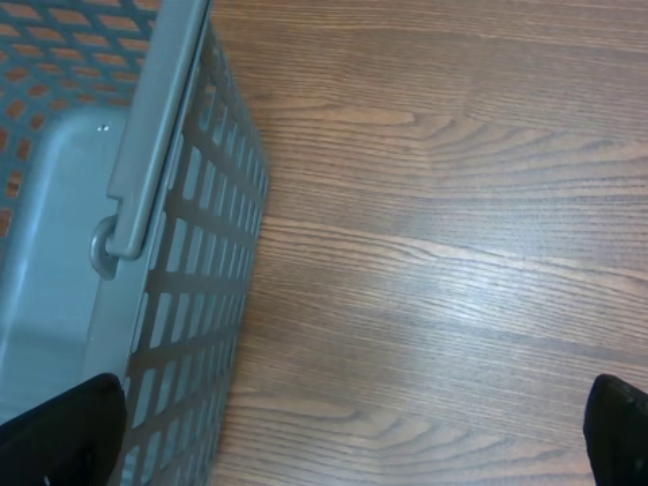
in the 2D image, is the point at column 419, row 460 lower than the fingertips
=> yes
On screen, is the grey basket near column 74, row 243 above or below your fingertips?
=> above
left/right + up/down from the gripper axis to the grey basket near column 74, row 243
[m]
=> 0.272 left; 0.118 down
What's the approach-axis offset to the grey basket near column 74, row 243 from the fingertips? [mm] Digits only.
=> 318
